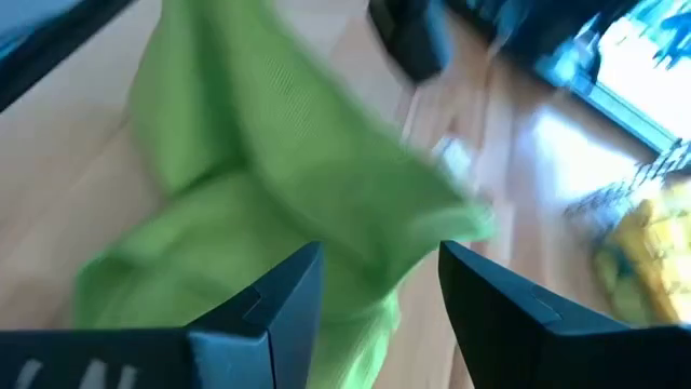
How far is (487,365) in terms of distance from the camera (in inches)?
3.02

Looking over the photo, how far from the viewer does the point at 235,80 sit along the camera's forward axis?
6.27 inches

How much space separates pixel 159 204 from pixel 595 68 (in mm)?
575

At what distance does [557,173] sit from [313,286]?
0.393 m

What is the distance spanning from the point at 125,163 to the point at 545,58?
1.537 ft

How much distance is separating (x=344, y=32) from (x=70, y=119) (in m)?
0.233

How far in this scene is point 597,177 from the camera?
1.392 ft

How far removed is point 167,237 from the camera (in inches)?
7.64

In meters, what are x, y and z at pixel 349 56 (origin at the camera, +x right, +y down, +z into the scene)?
(-0.001, -0.129, 0.324)

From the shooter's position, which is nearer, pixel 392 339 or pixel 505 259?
pixel 392 339

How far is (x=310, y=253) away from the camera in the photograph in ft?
0.308

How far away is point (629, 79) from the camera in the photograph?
1.843ft

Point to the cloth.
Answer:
(270, 185)

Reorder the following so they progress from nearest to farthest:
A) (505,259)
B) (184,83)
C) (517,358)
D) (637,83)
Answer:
(517,358)
(184,83)
(505,259)
(637,83)

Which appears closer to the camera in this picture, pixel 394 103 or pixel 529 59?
pixel 394 103

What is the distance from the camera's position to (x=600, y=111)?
1.605 feet

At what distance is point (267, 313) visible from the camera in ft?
0.205

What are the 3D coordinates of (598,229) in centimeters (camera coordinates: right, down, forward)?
(27.4, 3.7, 38.3)
